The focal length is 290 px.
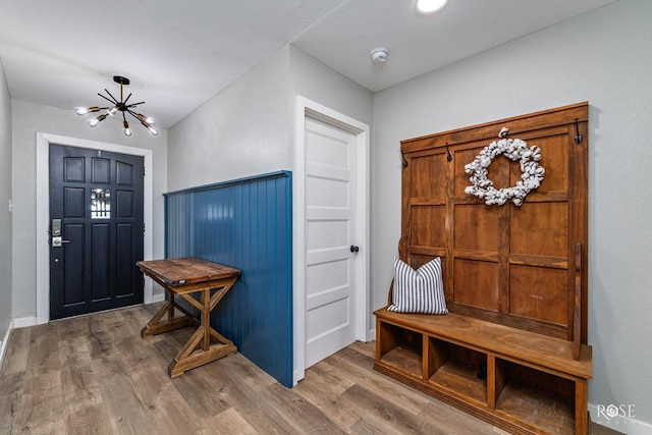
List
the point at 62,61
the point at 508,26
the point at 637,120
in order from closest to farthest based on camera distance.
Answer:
1. the point at 637,120
2. the point at 508,26
3. the point at 62,61

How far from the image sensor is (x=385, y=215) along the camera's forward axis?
108 inches

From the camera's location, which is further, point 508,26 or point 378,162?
point 378,162

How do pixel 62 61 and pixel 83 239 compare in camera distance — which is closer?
pixel 62 61

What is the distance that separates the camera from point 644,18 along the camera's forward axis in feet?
5.16

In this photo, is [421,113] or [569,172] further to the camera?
[421,113]

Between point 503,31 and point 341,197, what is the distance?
1.65m

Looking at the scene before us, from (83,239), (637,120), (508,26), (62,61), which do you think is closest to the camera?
(637,120)

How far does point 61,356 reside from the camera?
8.08ft

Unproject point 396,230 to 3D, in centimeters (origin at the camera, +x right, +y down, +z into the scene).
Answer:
(66, 12, 265)

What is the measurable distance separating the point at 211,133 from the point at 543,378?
11.4 ft

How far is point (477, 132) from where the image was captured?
214 centimetres

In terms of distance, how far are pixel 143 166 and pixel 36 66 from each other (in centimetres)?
160

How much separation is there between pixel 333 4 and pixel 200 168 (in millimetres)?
2244

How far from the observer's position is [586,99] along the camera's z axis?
174 centimetres

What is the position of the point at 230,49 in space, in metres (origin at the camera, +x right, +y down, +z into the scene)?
(-0.73, -1.29, 2.19)

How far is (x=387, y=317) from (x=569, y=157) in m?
1.59

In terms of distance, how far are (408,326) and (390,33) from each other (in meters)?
2.06

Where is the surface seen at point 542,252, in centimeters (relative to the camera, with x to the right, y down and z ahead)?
(144, 23, 190)

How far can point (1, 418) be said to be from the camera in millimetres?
1701

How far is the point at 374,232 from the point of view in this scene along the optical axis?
111 inches

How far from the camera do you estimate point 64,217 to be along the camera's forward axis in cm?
336

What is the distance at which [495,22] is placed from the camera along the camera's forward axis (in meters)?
1.85
